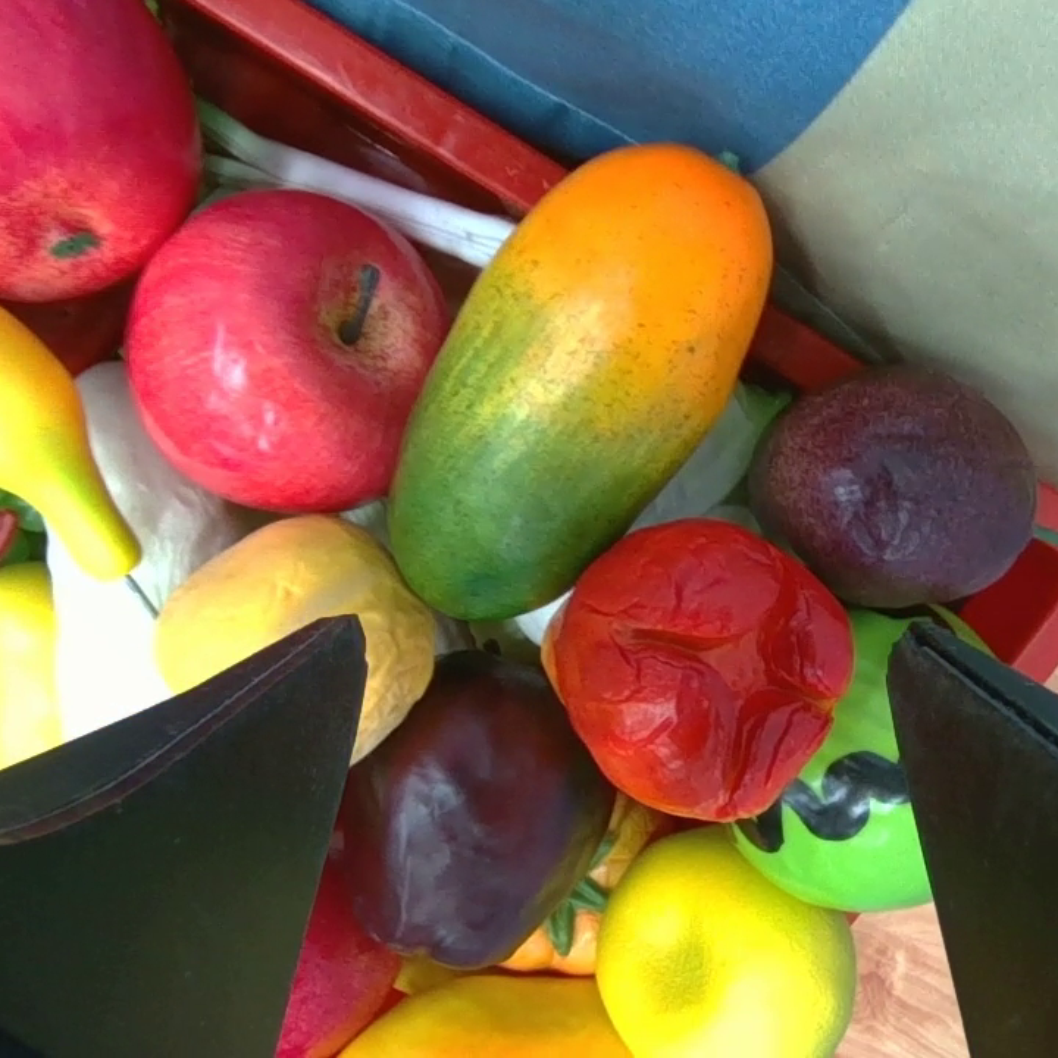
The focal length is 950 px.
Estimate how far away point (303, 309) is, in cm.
20.9
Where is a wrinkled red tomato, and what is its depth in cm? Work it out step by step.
Pixel: (700, 661)
Endpoints: (578, 583), (813, 749)
Size in pixels = sqrt((813 - 578)^2 + (749 - 583)^2) = 288 px
Actual size: about 5.8 cm
Depth = focal length * actual size / size in pixels = 950 * 5.8 / 288 = 19.1 cm
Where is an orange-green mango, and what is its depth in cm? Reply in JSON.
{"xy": [589, 376], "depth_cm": 17.8}
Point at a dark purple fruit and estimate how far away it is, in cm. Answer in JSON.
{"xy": [469, 804], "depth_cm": 23.8}
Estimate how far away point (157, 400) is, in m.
0.215
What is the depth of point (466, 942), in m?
0.246
